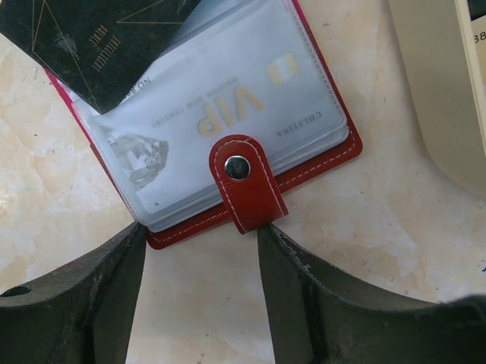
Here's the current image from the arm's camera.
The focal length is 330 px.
Is the gripper going to be short of the dark card at 96,39 even after moving 70 millimetres in the direction it points?
=> No.
Do I correct left or right to get aligned with the dark card at 96,39? Tell me briefly.
=> left
Left or right of the gripper: the red card holder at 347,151? Tell me briefly.
=> The answer is right.
How much further along its pointing direction must the tool tip go to reach the level of the red card holder? Tell me briefly.
=> 17 millimetres or so.
